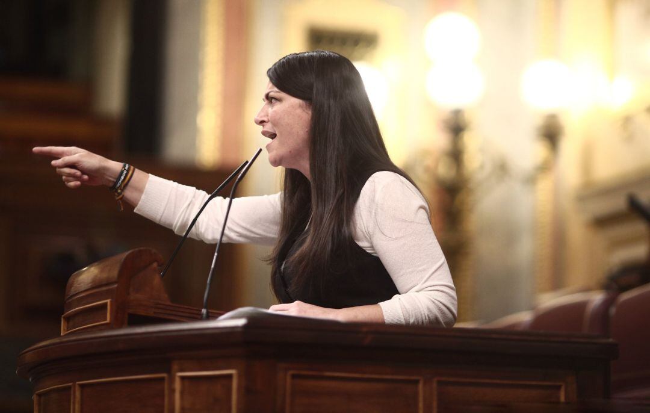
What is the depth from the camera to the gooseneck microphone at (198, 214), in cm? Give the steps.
Edge pixels: (243, 162), (160, 275)
Real size parallel to the image plane ≈ 26.3 cm
Size in the image = √((243 - 160)² + (275 - 162)²) = 140 px
Focal length ≈ 2720 px
Distance from the camera = focal length · real size / size in the image = 2720 · 26.3 / 140 = 511.0 cm
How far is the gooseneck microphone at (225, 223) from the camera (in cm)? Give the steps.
Edge pixels: (257, 150), (203, 320)
Real size parallel to the image plane ≈ 32.1 cm
Size in the image = √((257 - 203)² + (320 - 150)²) = 178 px
Distance from the camera = focal length · real size / size in the image = 2720 · 32.1 / 178 = 490.5 cm
